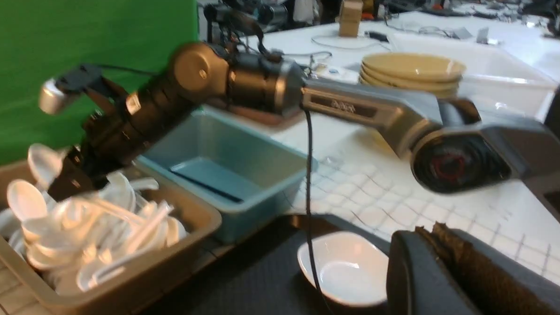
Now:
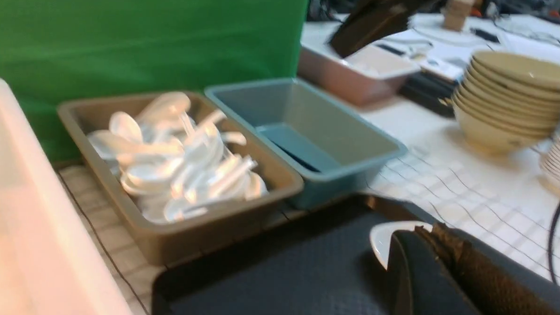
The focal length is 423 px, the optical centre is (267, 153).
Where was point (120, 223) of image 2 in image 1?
[35, 301]
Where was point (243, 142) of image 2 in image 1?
[156, 187]
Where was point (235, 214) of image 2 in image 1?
[156, 267]
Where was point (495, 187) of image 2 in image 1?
[406, 181]
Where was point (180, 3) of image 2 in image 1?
[66, 58]
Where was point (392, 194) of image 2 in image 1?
[313, 209]
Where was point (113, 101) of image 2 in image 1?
[7, 169]
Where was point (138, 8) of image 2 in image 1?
[19, 71]
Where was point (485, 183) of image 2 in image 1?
[396, 179]
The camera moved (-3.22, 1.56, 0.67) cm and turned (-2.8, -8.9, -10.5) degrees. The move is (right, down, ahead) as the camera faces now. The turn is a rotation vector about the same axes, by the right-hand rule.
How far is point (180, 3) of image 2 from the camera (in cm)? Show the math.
In image 1: (66, 58)
Lens distortion: small
With the camera's turn undone = (66, 58) rotated by (2.8, 8.9, 10.5) degrees = (160, 14)
Parallax in x = 160 - 180 = -20 px
Pixels from centre = 160 - 267 = -107 px
Depth = (focal length * move right - pixels from centre * move ahead) / parallax = (423 * (-3.22) - (-107) * 0.67) / (-20) = (-1362.06 - (-71.69)) / (-20) = -1290.37 / (-20) = 64.5 cm
